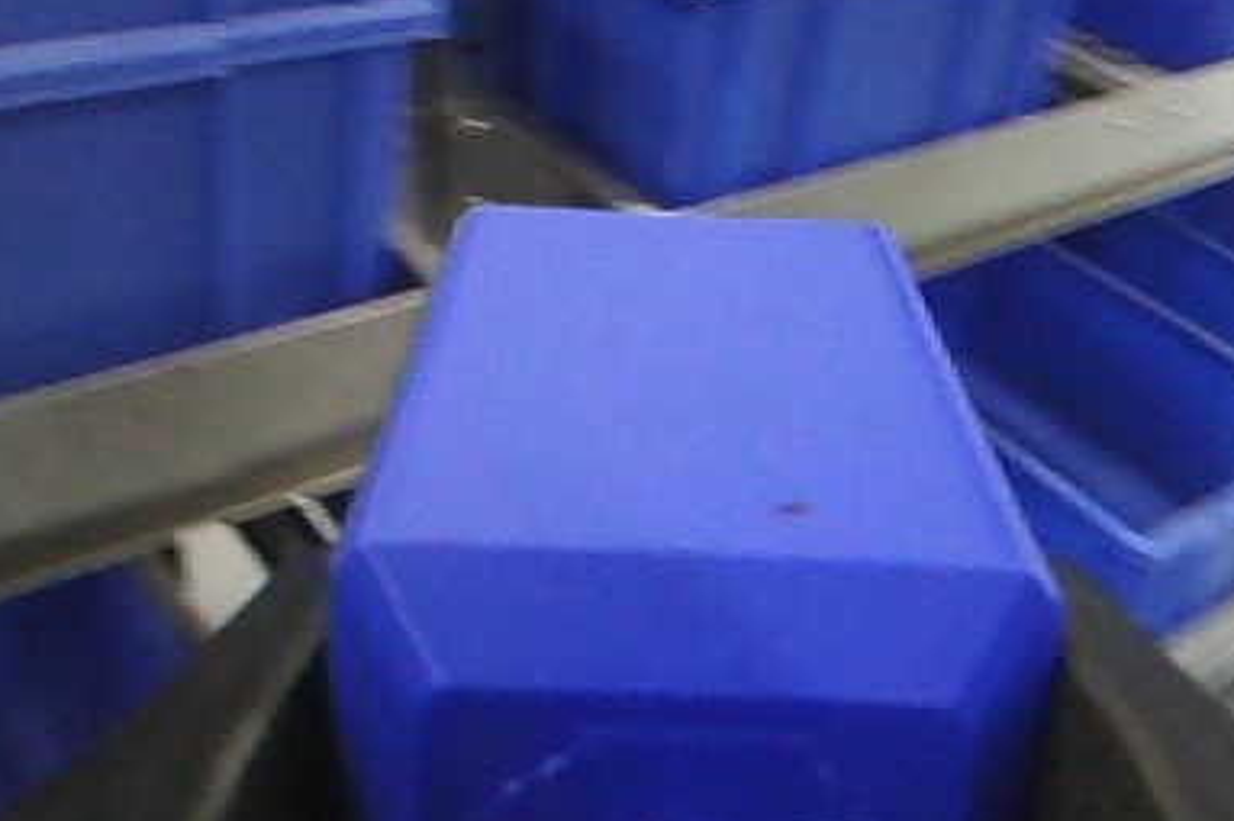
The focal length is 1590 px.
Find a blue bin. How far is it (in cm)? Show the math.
Location: (684, 806)
Edges: (333, 651), (1055, 651)
Size in the image = 1055 − 333 = 722 px
Real size ≈ 4.4 cm
Depth = focal length × real size / size in the image = 1590 × 4.4 / 722 = 9.7 cm
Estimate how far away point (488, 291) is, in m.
0.132
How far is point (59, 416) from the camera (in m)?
0.610
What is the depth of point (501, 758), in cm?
8.9
